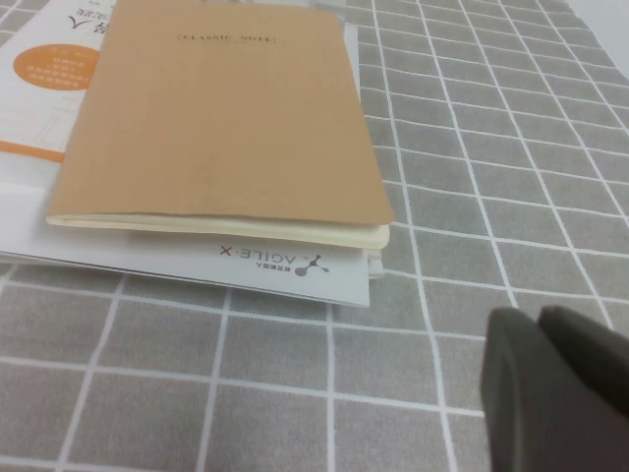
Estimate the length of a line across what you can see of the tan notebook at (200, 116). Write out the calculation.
True size: about 13.8 cm
Endpoints: (82, 108), (367, 129)
Apparent size = sqrt((367 - 82)^2 + (129 - 108)^2) = 286 px
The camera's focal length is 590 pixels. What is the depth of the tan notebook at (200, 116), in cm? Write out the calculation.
Distance from the camera = focal length * true size / apparent size = 590 * 13.8 / 286 = 28.5 cm
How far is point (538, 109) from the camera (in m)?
0.461
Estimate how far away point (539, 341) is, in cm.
9.8
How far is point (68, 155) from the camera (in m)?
0.259
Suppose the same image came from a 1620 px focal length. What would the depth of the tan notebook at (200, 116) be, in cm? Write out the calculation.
Distance from the camera = focal length * true size / apparent size = 1620 * 13.8 / 286 = 78.2 cm
